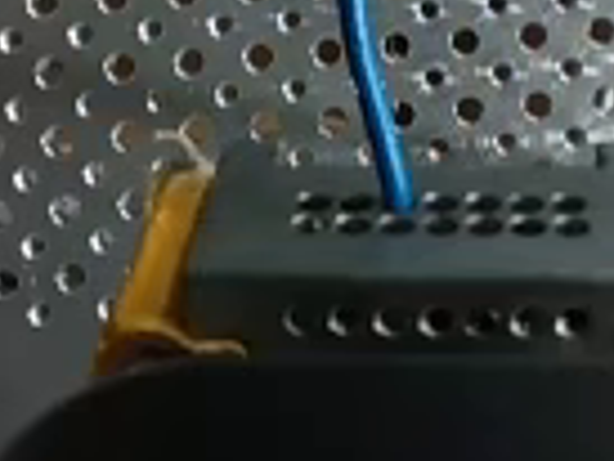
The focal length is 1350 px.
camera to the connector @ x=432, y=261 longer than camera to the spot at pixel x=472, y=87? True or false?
False.

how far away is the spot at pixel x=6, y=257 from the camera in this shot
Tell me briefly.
Approximately 40.7cm.

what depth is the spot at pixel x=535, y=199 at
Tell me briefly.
Estimated at 11.8cm.

